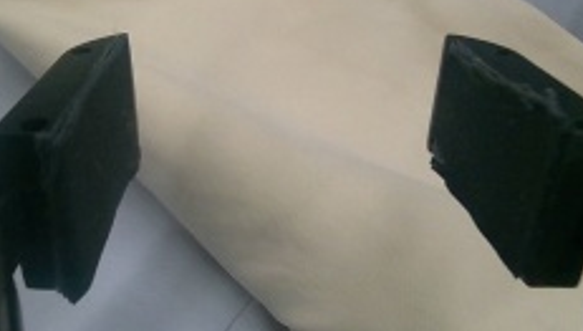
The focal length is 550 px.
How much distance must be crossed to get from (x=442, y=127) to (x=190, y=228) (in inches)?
3.20

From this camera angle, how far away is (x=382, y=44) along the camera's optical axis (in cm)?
20.8

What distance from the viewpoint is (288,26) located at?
0.199 meters

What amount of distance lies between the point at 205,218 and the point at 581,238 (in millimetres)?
97

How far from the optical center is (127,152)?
10.5 cm

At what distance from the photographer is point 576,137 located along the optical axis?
7.8cm

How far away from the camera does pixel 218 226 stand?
0.155 m

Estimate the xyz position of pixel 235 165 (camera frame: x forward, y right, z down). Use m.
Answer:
(0.152, -0.016, 0.000)

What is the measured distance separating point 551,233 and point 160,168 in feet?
0.336

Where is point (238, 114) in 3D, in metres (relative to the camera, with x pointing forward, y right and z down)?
(0.158, -0.016, -0.015)

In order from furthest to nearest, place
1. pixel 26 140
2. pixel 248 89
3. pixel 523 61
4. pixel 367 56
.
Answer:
pixel 367 56 → pixel 248 89 → pixel 523 61 → pixel 26 140

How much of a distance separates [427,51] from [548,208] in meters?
0.138

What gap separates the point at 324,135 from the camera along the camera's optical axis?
181mm

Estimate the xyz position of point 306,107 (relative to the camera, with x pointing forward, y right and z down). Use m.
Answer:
(0.184, 0.005, -0.020)

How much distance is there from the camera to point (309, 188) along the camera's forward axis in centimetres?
15.4

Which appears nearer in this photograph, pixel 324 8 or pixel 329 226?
pixel 329 226

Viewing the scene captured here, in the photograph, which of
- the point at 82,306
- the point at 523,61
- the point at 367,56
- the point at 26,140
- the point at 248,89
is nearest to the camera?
the point at 26,140

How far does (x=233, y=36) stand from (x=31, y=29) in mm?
67

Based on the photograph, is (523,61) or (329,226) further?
(329,226)

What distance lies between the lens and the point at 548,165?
0.082 meters

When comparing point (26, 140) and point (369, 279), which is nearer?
point (26, 140)

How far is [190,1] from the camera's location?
7.30 inches
